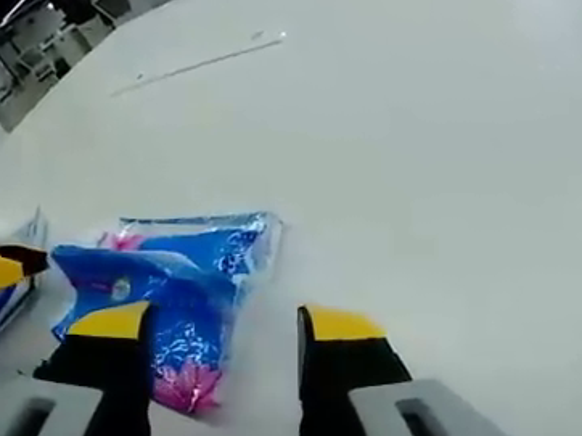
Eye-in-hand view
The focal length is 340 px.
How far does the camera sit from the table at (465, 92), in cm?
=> About 19.9 cm
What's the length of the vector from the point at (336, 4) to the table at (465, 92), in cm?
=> About 25.4 cm
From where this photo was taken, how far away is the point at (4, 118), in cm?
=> About 321.5 cm
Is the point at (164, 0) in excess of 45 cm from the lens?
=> Yes
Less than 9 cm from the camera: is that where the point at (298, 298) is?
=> No
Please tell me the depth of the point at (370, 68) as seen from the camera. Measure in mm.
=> About 252 mm
